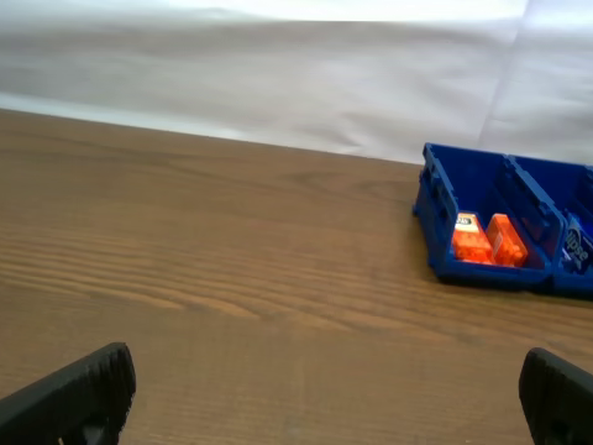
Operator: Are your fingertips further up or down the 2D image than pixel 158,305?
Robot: Down.
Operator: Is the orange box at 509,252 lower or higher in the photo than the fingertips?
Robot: Higher.
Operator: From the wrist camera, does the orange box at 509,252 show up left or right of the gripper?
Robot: Right.
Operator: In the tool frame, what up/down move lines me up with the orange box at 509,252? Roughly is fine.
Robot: 11 cm down.
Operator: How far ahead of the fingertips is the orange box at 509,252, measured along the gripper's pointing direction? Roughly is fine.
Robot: 26 cm forward.
